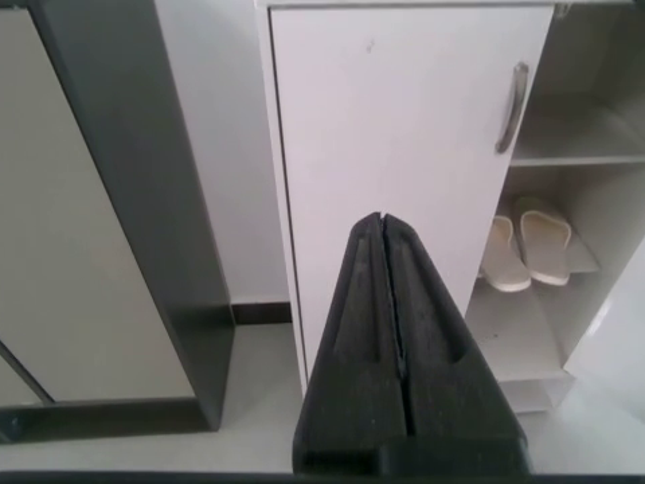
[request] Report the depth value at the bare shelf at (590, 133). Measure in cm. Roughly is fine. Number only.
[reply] 58
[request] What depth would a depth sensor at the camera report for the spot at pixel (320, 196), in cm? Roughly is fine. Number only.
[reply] 48
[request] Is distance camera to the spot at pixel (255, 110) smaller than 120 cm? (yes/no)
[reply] Yes.
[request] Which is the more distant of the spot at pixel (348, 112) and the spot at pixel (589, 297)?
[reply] spot at pixel (589, 297)
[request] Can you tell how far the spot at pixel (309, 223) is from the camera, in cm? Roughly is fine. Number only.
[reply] 51
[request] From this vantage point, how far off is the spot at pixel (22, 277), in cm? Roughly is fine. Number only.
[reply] 55
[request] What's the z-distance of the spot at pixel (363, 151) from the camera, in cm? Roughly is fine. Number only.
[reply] 45
